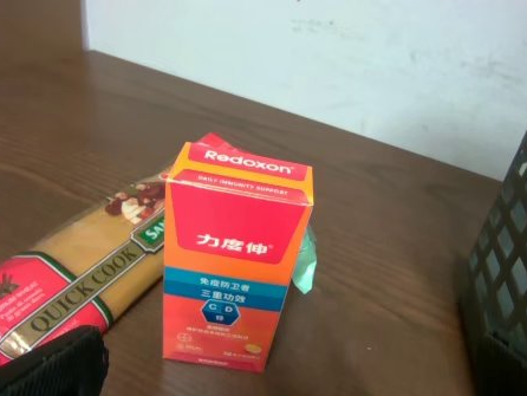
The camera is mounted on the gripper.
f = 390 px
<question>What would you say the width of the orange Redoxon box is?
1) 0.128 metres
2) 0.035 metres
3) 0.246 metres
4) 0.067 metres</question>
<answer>4</answer>
